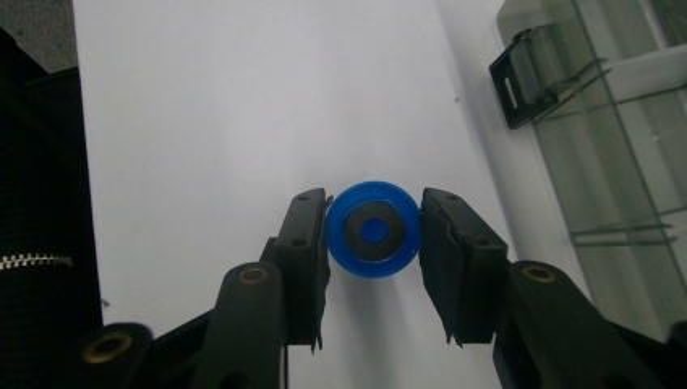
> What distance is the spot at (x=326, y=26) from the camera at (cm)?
14.9 centimeters.
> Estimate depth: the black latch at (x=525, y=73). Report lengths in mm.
116 millimeters.
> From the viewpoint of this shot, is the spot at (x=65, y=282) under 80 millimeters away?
No.
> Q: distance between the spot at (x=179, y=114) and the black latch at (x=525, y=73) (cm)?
13.1 centimeters.
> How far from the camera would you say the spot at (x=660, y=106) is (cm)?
13.8 centimeters.
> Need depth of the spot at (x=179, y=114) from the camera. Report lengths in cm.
14.4 centimeters.
